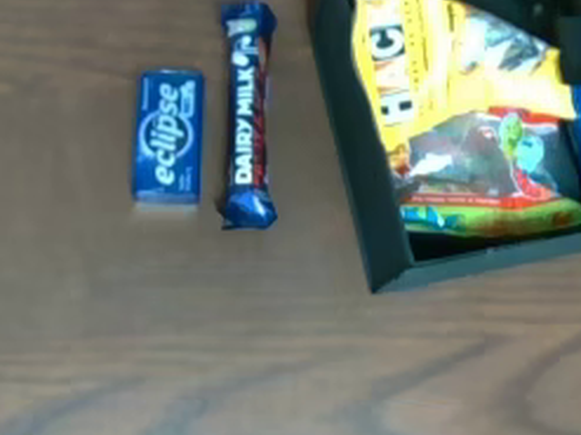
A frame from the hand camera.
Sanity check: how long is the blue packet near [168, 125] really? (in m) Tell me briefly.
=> Lengthwise, the blue packet near [168, 125] comes in at around 0.082 m.
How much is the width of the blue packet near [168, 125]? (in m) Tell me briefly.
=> From the image, the width of the blue packet near [168, 125] is estimated at 0.037 m.
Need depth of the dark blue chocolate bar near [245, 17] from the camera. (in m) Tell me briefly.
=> The camera is separated from the dark blue chocolate bar near [245, 17] by 0.473 m.
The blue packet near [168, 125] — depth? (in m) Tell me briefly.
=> The blue packet near [168, 125] sits 0.452 m from the camera.
